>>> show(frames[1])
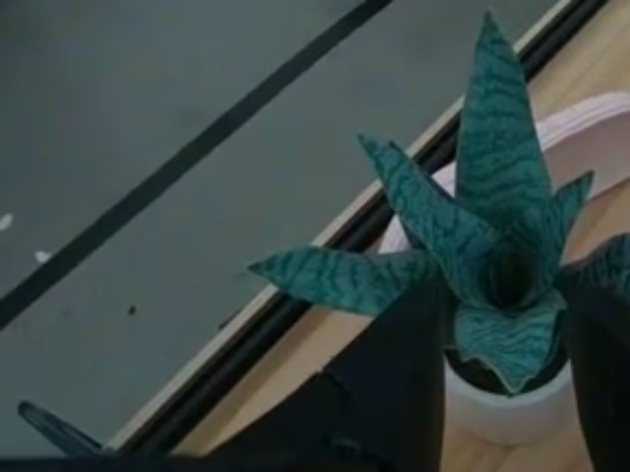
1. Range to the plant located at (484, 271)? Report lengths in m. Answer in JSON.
{"value_m": 0.35}
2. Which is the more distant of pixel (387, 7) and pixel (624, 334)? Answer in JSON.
{"value": "pixel (387, 7)"}
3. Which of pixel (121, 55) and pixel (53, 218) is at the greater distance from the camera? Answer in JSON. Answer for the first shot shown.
{"value": "pixel (121, 55)"}
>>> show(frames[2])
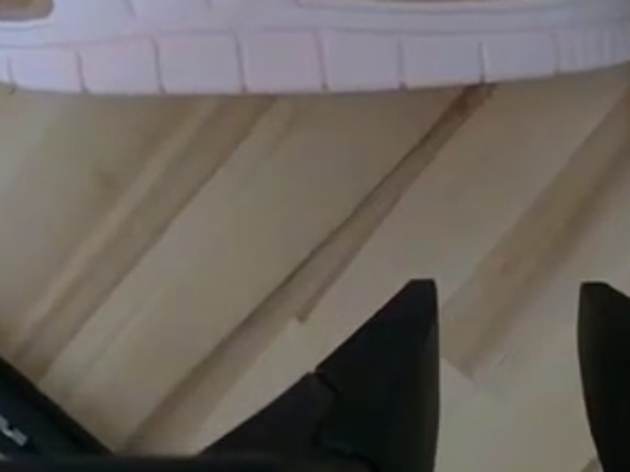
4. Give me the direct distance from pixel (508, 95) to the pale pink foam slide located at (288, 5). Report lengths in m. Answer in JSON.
{"value_m": 0.12}
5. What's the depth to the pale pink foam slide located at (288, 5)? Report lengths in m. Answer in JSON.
{"value_m": 0.22}
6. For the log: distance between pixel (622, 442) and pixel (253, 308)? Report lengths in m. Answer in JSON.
{"value_m": 0.25}
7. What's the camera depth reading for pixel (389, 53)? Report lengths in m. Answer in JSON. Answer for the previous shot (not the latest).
{"value_m": 2.00}
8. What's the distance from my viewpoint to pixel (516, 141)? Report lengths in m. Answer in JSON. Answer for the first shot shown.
{"value_m": 0.35}
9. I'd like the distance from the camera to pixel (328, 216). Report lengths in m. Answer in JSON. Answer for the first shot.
{"value_m": 1.72}
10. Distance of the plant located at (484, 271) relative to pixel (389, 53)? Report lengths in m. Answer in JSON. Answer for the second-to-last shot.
{"value_m": 1.74}
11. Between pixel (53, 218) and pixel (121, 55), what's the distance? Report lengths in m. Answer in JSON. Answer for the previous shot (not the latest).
{"value_m": 0.61}
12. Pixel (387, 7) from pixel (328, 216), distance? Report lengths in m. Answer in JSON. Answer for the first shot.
{"value_m": 0.79}
